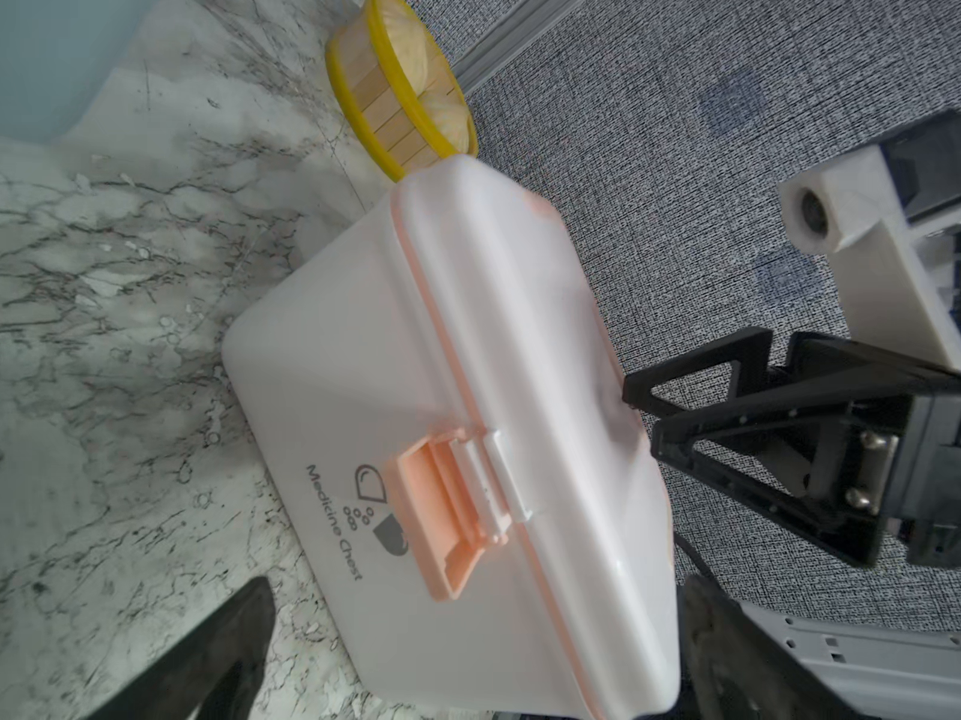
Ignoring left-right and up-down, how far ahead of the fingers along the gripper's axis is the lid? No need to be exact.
about 42 mm
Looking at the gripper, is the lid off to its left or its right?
right
